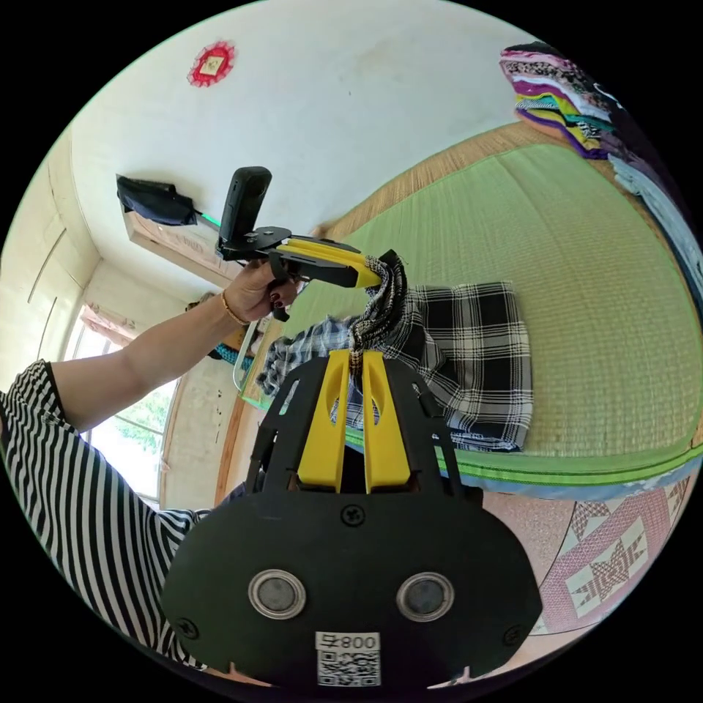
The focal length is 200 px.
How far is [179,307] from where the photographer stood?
2.200 metres

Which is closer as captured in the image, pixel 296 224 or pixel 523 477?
pixel 523 477

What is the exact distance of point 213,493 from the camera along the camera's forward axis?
2.257m

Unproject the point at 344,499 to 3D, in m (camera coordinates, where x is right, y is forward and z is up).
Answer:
(-0.003, 0.048, -0.039)

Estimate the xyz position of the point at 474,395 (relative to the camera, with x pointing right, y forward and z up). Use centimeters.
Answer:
(14.2, 22.1, -4.6)

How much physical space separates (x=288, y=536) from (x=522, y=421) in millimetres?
237

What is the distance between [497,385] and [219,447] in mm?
3418

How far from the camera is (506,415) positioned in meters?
0.184

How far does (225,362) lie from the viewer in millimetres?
2657

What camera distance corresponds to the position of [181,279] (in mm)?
1761

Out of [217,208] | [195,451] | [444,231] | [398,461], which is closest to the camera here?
[398,461]

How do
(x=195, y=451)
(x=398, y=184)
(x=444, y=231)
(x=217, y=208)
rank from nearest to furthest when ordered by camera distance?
(x=444, y=231)
(x=398, y=184)
(x=217, y=208)
(x=195, y=451)

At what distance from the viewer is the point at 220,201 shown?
88.9 centimetres

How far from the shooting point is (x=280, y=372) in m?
0.691

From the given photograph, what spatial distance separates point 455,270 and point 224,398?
3.217 metres

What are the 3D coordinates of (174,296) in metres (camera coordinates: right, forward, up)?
(-2.551, 2.143, 0.847)

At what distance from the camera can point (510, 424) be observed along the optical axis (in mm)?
177

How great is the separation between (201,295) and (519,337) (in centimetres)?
288.5

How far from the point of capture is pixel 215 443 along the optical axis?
8.058 feet

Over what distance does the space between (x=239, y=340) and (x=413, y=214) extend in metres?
2.378

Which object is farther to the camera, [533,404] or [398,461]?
[533,404]

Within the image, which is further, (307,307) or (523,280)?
(307,307)

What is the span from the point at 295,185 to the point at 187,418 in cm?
305.1
